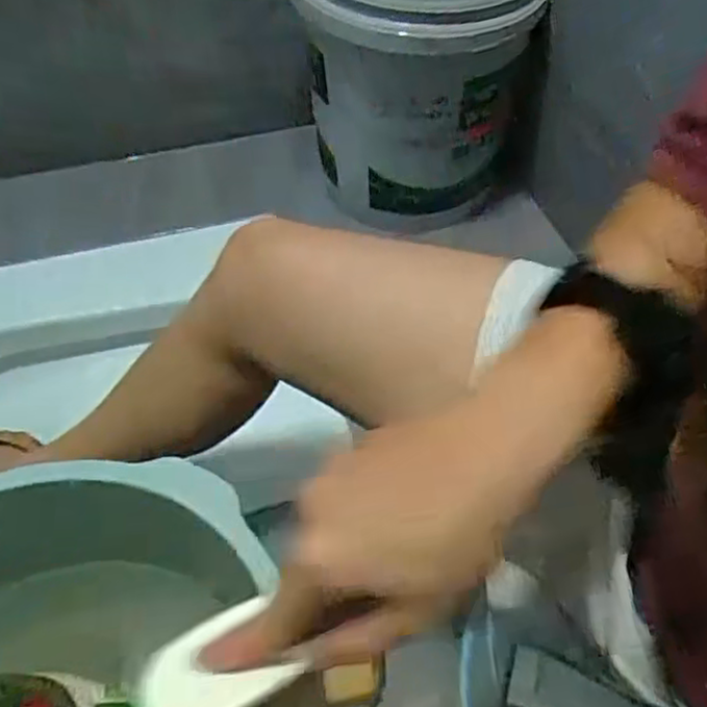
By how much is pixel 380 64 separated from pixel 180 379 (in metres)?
0.456

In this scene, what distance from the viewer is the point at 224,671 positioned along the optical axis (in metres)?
0.319

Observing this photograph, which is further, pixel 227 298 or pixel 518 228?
pixel 518 228

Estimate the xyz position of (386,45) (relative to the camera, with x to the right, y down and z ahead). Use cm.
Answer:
(3.8, -35.8, 78.1)

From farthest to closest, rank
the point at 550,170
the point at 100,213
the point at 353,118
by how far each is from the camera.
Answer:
the point at 100,213
the point at 550,170
the point at 353,118

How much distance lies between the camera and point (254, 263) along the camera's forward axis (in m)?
0.571

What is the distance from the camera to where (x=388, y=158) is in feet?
3.201

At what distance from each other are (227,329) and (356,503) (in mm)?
316

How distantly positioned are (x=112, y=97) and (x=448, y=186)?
0.527 m

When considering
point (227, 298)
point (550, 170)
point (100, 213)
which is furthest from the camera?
point (100, 213)

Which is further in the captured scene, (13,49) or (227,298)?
(13,49)

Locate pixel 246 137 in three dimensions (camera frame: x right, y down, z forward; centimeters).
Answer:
(-18.1, -36.7, 118.8)

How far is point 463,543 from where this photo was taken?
26.4 centimetres

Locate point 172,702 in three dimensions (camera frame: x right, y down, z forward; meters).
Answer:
(-0.069, 0.134, 0.318)

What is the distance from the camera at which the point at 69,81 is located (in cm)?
103.4

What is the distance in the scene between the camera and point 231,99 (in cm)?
112.8

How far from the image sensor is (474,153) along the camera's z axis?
0.987 metres

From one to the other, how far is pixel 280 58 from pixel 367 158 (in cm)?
23.8

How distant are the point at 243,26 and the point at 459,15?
14.50 inches

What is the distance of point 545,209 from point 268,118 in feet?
1.614

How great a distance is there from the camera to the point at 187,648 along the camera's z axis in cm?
32.9

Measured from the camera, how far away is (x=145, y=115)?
1.118 meters

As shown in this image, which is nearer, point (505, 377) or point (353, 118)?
point (505, 377)
